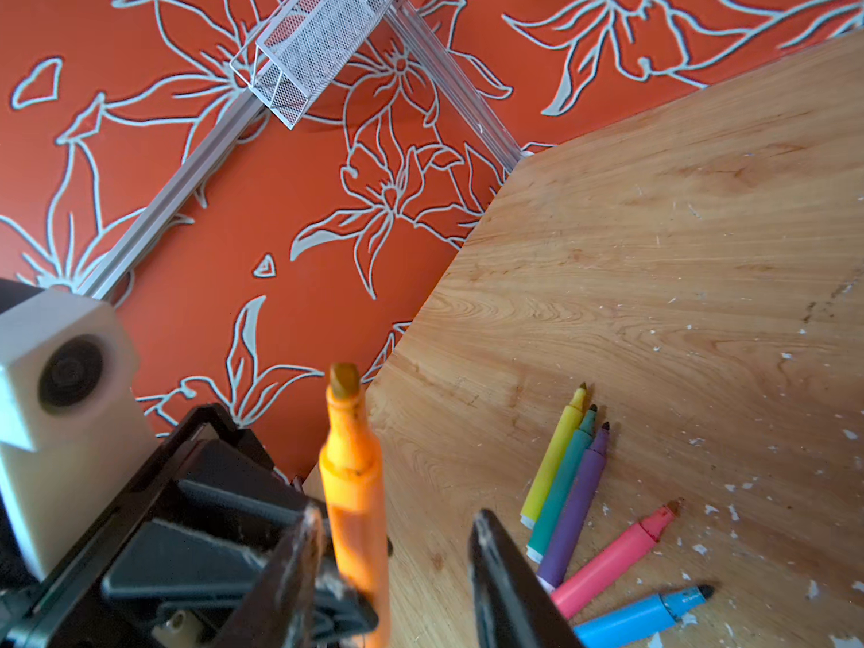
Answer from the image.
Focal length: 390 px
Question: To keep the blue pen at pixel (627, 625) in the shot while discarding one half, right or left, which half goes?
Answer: left

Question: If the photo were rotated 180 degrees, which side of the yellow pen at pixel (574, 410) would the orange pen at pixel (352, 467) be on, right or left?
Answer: right

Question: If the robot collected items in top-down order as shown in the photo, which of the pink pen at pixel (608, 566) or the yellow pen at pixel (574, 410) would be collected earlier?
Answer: the yellow pen

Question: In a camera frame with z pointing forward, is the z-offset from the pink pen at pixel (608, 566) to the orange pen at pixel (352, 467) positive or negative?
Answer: negative

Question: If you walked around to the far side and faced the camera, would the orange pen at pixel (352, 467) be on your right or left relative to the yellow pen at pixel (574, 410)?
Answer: right

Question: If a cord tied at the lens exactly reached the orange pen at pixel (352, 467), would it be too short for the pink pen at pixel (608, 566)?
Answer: yes

